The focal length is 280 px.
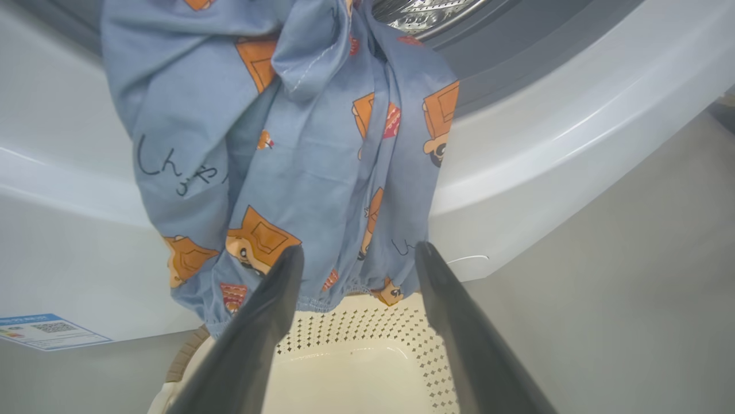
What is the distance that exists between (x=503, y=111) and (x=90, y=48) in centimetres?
22.1

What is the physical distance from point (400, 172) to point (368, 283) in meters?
0.10

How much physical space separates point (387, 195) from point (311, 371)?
281 mm

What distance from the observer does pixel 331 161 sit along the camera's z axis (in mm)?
150

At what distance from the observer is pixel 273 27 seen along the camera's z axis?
118 mm

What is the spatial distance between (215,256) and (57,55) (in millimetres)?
113

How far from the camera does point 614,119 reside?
0.681 ft

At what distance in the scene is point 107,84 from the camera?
118 mm

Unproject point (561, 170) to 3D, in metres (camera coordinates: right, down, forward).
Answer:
(0.171, -0.023, 0.241)

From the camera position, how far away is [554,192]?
0.907 feet

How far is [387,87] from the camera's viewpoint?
0.519 feet

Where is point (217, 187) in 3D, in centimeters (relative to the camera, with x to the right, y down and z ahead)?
(-6.6, -0.5, 12.9)

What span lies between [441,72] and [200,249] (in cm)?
16.8

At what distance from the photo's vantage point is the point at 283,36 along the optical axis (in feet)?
0.39

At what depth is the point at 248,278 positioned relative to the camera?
6.78 inches

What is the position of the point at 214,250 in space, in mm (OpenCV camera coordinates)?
(-84, 30, 159)

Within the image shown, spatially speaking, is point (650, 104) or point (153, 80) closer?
point (153, 80)

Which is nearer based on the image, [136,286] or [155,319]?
[136,286]

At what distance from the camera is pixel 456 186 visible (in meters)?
0.24

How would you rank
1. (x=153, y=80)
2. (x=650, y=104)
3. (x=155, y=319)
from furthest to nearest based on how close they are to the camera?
(x=155, y=319) → (x=650, y=104) → (x=153, y=80)

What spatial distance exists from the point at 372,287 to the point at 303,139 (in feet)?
0.45

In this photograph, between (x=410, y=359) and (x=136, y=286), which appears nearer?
(x=136, y=286)

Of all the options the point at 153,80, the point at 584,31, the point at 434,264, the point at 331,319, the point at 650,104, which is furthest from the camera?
the point at 331,319
